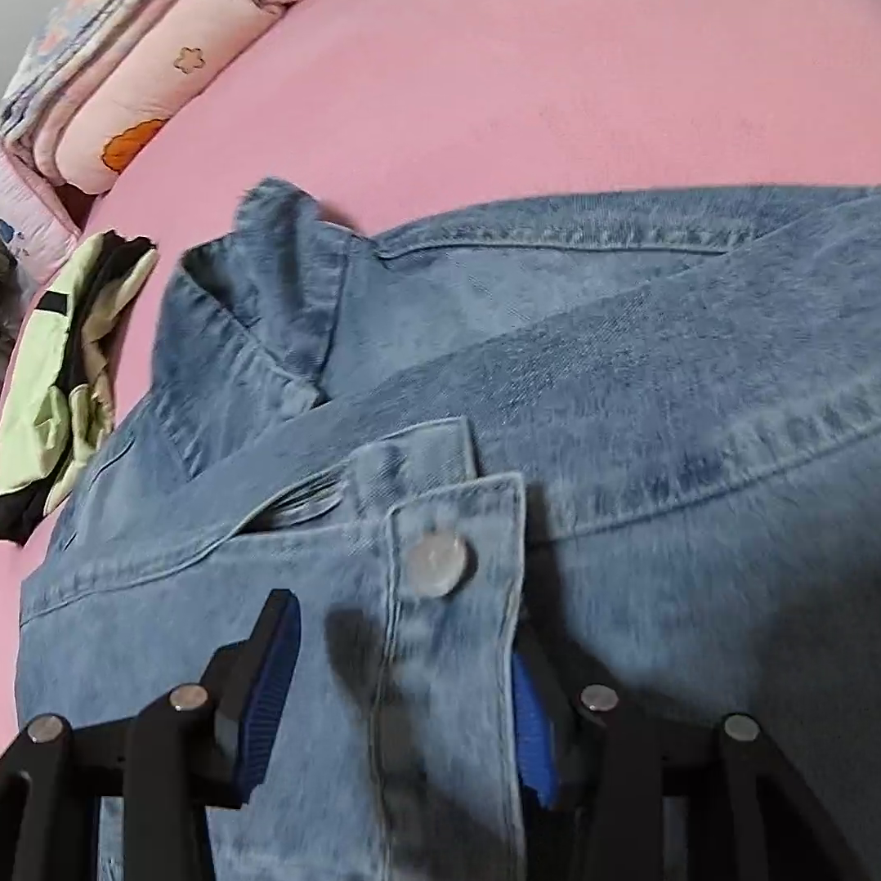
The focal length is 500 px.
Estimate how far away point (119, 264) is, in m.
0.411
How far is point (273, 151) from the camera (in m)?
0.350
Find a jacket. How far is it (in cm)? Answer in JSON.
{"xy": [673, 416], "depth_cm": 11.2}
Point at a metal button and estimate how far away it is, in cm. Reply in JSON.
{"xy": [438, 557], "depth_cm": 12.3}
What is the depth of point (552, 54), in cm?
19.1
